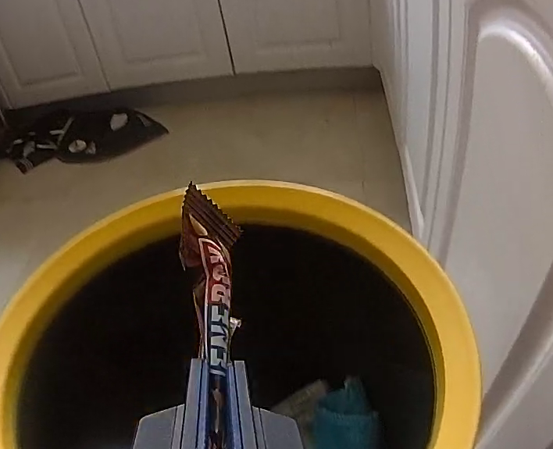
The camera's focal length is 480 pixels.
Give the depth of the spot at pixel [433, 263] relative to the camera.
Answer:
25.2 cm
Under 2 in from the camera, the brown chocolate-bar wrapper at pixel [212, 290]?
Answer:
no
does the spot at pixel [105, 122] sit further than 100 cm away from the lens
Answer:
yes
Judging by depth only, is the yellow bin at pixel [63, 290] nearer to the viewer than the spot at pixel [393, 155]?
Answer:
yes
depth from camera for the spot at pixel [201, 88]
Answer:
143.4 cm
